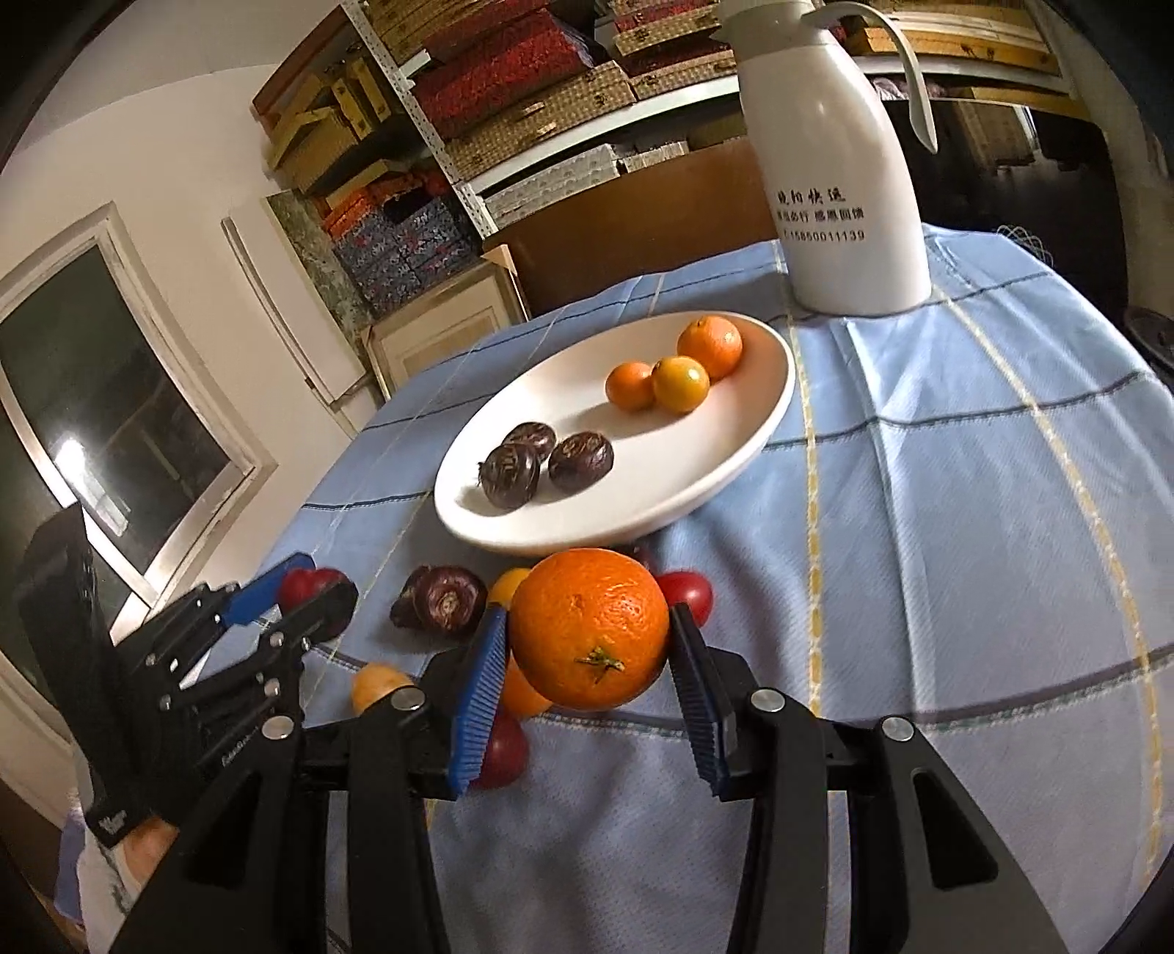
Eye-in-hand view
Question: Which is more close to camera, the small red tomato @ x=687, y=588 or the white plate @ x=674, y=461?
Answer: the small red tomato

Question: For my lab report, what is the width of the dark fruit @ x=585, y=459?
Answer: 42 millimetres

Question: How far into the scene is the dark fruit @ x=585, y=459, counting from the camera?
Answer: 267 millimetres

